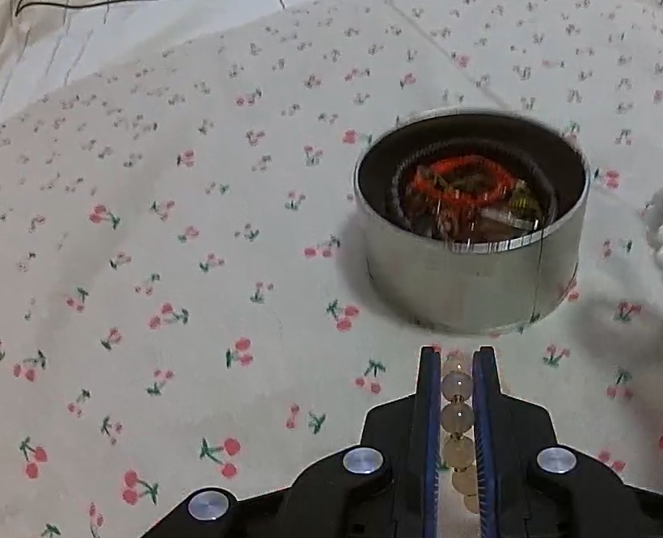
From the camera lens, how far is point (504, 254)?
0.526ft

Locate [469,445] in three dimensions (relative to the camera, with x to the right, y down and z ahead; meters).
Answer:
(0.031, 0.042, 0.110)

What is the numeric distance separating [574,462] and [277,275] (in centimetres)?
16.7

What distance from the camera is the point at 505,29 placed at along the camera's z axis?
35.2 cm

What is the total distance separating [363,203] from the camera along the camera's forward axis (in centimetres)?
18.8

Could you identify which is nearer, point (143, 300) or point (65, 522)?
point (65, 522)

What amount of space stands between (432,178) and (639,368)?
11.8 cm

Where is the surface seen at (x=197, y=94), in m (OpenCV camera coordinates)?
(-0.102, -0.123, 0.341)

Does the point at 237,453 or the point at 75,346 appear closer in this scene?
the point at 237,453

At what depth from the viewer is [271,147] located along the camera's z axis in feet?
0.963

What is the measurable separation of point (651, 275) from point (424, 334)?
10.3cm

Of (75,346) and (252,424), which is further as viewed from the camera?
(75,346)

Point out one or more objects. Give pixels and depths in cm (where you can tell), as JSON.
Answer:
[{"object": "round metal tin", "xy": [477, 278], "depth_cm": 17.0}, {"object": "pale translucent bead bracelet", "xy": [457, 423]}]

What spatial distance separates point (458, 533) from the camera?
0.140 metres

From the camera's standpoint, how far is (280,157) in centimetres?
28.6

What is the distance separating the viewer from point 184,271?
23.3cm

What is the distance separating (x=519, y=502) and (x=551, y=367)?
0.373ft

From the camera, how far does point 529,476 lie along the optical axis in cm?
7.4
